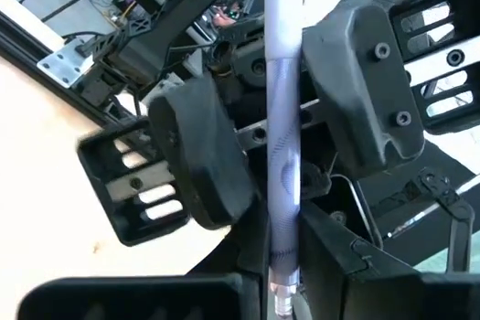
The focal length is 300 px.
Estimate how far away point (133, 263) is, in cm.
36.7
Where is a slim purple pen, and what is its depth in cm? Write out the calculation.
Location: (282, 146)
Opposite edges: (267, 155), (299, 155)
Span in pixels = 299 - 267 = 32 px
Actual span ≈ 1.0 cm
Depth = focal length · actual span / span in pixels = 300 · 1.0 / 32 = 9.4 cm
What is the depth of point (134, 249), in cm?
38.4
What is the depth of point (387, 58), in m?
0.104
